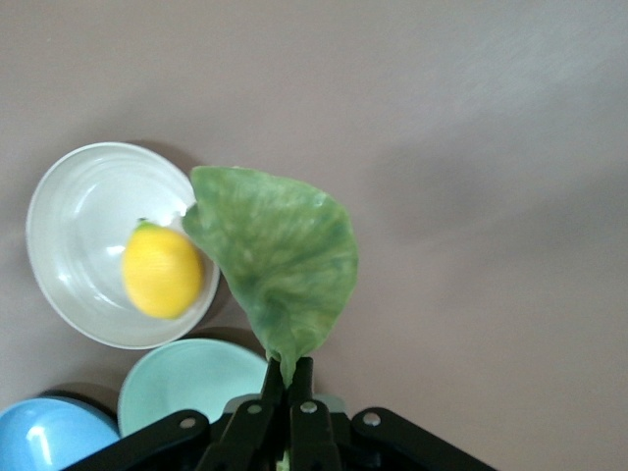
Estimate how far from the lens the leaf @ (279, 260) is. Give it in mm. 162 millimeters.
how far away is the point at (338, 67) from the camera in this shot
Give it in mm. 316 millimeters.
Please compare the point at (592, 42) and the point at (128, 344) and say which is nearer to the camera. The point at (592, 42).
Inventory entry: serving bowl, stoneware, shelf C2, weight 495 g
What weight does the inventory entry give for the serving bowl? The entry gives the serving bowl's weight as 495 g.
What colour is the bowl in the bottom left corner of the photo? Blue
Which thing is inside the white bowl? A lemon
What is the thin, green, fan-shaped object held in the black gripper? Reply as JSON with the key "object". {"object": "leaf"}
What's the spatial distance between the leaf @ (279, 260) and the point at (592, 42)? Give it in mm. 297 millimeters.
